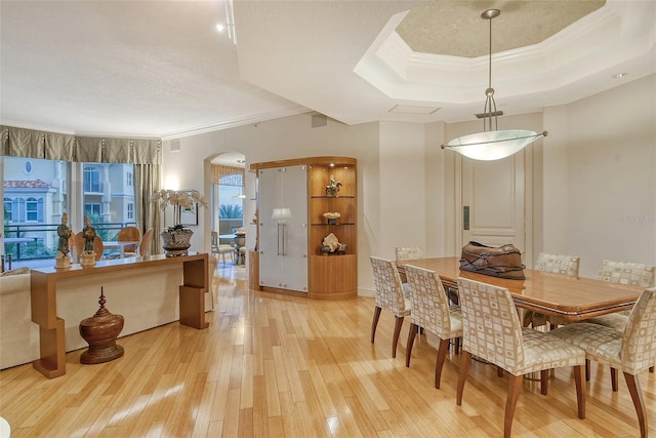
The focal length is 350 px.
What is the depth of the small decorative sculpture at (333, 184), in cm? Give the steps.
Endpoints: (334, 176), (326, 195)
True size ~ 30.6 cm
Size in the image = sqrt((334 - 326)**2 + (195 - 176)**2) = 21 px
Depth = focal length * true size / size in the image = 350 * 30.6 / 21 = 510.0 cm
